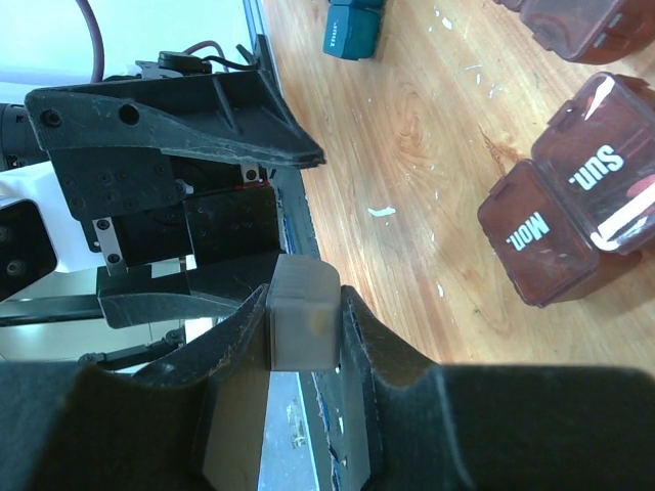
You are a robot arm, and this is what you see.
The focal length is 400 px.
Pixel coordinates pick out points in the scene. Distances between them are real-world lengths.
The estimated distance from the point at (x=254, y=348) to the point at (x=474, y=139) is 12.9 cm.
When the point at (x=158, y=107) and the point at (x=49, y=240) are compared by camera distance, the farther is the point at (x=49, y=240).
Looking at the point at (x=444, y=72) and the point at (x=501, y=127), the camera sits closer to the point at (x=501, y=127).
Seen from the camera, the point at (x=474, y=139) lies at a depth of 16.9 cm.
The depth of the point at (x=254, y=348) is 9.7 cm.
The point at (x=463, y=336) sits 18.0 cm from the camera.
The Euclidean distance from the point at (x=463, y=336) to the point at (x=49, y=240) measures 21.1 cm.
